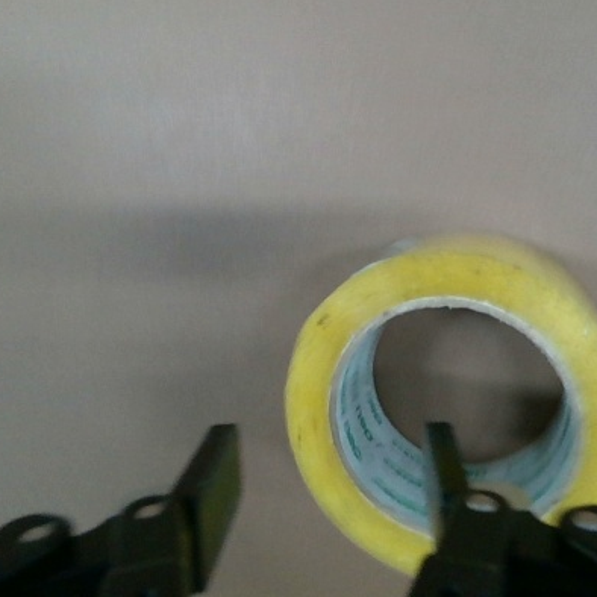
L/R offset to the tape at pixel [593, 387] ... Right 0.075 m.
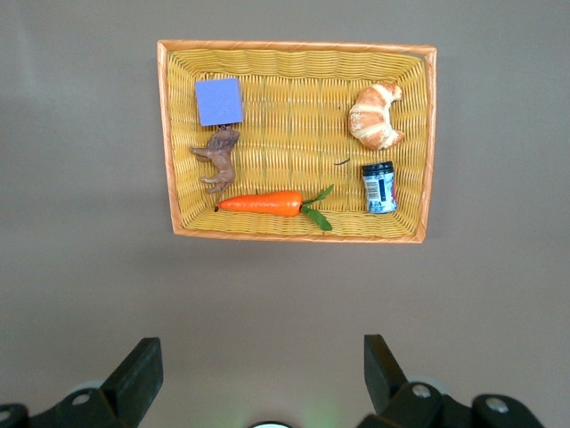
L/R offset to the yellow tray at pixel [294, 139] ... Right 0.026 m.
